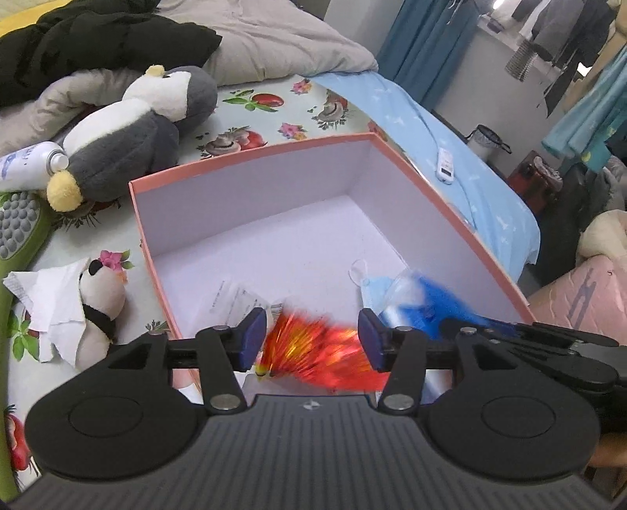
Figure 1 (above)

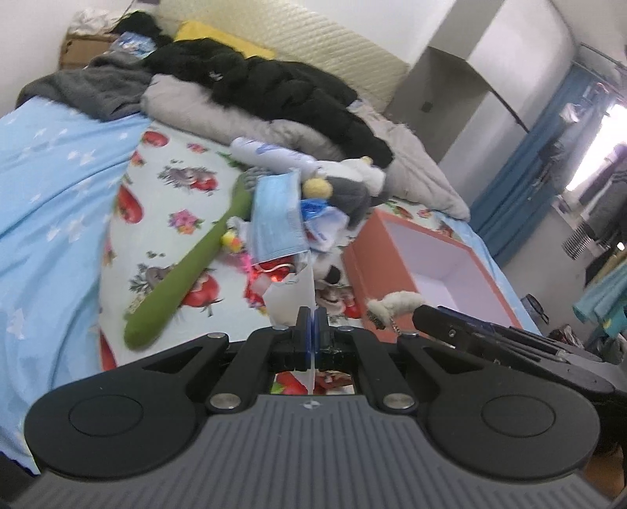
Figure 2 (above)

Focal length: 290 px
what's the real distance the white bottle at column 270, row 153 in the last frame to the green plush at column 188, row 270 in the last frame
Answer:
332 mm
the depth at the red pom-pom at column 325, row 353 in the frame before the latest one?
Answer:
270 mm
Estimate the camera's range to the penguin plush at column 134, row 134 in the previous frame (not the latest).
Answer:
287 mm
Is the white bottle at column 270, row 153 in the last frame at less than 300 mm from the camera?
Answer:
no
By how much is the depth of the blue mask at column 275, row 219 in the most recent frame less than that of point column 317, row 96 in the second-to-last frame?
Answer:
148 mm
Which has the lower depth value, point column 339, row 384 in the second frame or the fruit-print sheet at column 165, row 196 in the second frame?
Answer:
point column 339, row 384 in the second frame
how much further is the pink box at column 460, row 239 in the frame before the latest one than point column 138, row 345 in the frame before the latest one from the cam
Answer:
235 mm
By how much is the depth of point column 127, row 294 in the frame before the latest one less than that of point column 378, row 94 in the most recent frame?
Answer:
1723 mm
